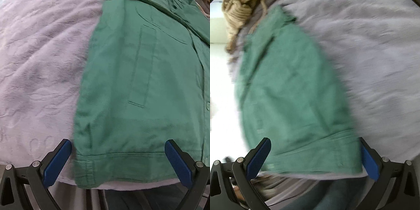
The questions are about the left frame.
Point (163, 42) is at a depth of 15.9 centimetres.
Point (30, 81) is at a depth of 11.9 centimetres.
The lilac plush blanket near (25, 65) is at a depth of 11.8 centimetres.
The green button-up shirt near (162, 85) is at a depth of 14.6 centimetres.
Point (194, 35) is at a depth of 20.0 centimetres.
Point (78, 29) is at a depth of 13.7 centimetres.
